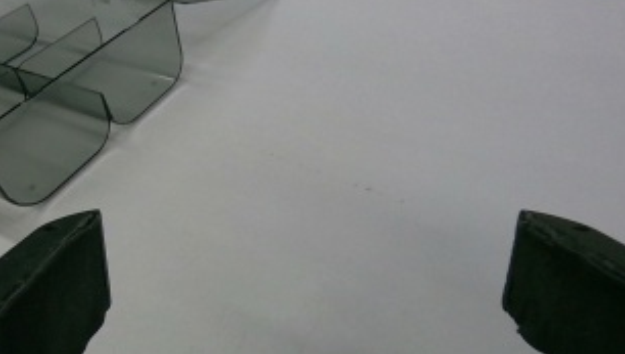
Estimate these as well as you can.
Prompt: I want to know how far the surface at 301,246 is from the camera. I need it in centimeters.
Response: 16.7 cm.

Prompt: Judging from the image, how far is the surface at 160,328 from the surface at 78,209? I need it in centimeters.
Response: Roughly 7.1 cm.

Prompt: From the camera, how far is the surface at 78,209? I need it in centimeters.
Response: It's about 17.8 cm away.

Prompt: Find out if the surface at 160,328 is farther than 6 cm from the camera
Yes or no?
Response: yes

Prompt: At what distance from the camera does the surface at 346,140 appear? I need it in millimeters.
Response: The surface at 346,140 sits about 211 mm away.

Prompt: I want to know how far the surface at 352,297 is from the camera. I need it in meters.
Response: About 0.151 m from the camera.

